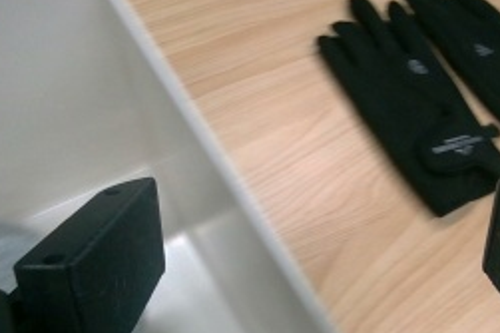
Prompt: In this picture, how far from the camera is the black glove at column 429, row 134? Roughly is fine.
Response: 32 centimeters.

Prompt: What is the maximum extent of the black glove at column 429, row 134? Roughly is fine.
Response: 18 centimeters.

